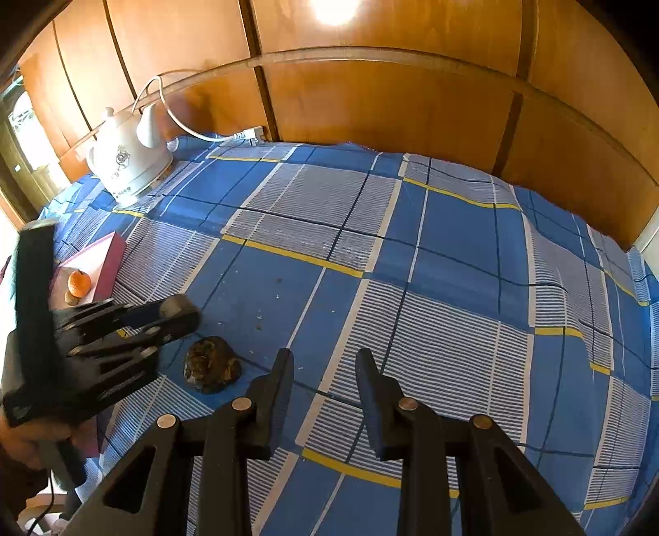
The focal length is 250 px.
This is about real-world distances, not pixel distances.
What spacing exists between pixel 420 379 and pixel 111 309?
0.829 ft

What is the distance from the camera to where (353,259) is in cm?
23.7

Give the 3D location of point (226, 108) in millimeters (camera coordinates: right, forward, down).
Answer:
(-184, 363, -339)

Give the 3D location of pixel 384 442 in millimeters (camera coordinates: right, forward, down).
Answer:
(18, 64, 46)

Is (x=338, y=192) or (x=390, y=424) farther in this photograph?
(x=338, y=192)

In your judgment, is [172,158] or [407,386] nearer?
[407,386]

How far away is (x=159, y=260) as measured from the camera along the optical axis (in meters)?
0.264

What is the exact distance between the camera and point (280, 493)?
13.6 centimetres

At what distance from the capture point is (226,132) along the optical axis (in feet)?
1.365

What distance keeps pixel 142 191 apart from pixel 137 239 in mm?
139

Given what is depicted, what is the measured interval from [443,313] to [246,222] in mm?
230

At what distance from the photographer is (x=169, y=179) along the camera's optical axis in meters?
0.373

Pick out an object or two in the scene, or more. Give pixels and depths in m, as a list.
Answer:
- bench [412, 256]: 0.231 m

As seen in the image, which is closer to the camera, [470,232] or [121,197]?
[470,232]

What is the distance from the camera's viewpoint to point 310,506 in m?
0.129

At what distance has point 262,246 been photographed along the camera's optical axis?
257mm

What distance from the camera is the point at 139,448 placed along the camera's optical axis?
4.8 cm
